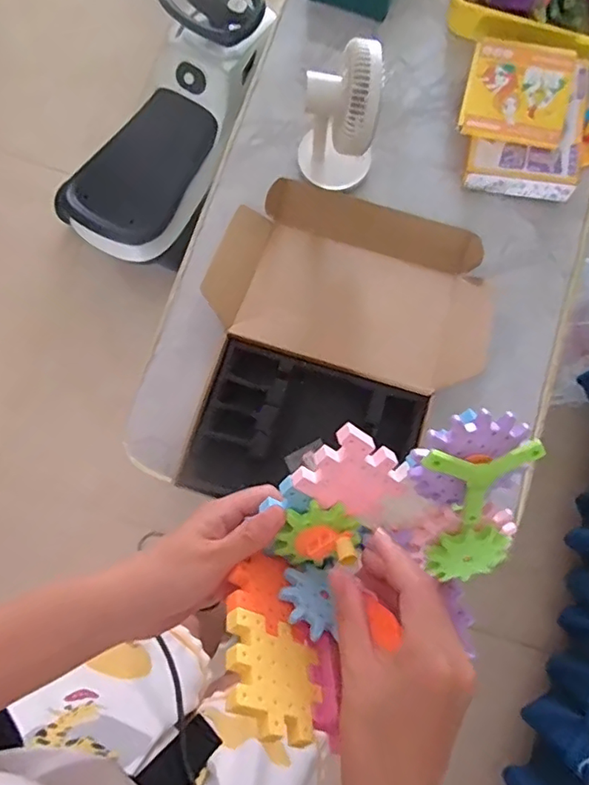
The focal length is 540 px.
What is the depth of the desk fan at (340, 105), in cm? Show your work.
Edge pixels: (353, 38), (337, 191)
Physical span: about 25.8 cm
Span in pixels = sqrt((353 - 337)^2 + (191 - 38)^2) = 154 px
Depth = focal length * physical span / span in pixels = 540 * 25.8 / 154 = 90.5 cm
